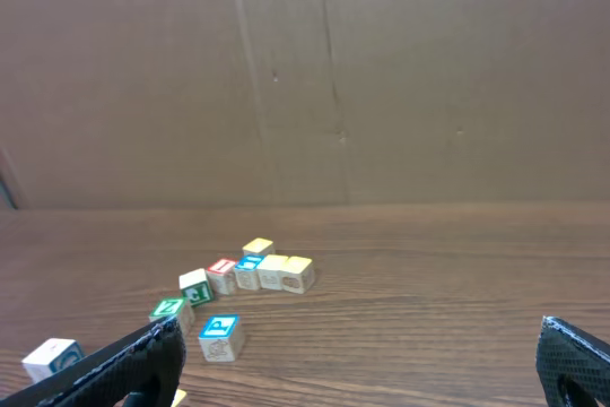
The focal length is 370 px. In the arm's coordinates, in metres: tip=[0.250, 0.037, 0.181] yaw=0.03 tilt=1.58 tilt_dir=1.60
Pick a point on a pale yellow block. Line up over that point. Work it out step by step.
Pale yellow block: pixel (260, 248)
Where the gripper would land: below the picture
Error right in the picture ≈ -0.150 m
Error up in the picture ≈ 0.347 m
Picture right, in the arm's axes = (cos(yaw), sin(yaw)) = (cos(0.03), sin(0.03)) = (1.000, 0.030)
Picture up, in the arm's axes = (-sin(yaw), cos(yaw)) = (-0.030, 1.000)
Move = error right · picture right + error up · picture up = -0.150 · (1.000, 0.030) + 0.347 · (-0.030, 1.000) = (-0.160, 0.342) m
New position = tip + move = (0.250, 0.037) + (-0.160, 0.342) = (0.090, 0.379) m
Length of the move = √((-0.160)² + 0.342²) = 0.378 m
Lined up before the move (within 0.02 m)? 0.378 ≥ 0.02, so no
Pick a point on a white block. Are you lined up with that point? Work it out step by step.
White block: pixel (59, 352)
Where the gripper would land: below the picture
Error right in the picture ≈ -0.302 m
Error up in the picture ≈ 0.181 m
Picture right, in the arm's axes = (cos(yaw), sin(yaw)) = (cos(0.03), sin(0.03)) = (1.000, 0.030)
Picture up, in the arm's axes = (-sin(yaw), cos(yaw)) = (-0.030, 1.000)
Move = error right · picture right + error up · picture up = -0.302 · (1.000, 0.030) + 0.181 · (-0.030, 1.000) = (-0.307, 0.172) m
New position = tip + move = (0.250, 0.037) + (-0.307, 0.172) = (-0.057, 0.209) m
Length of the move = √((-0.307)² + 0.172²) = 0.352 m
Lined up (within 0.02 m)? 0.352 ≥ 0.02, so no
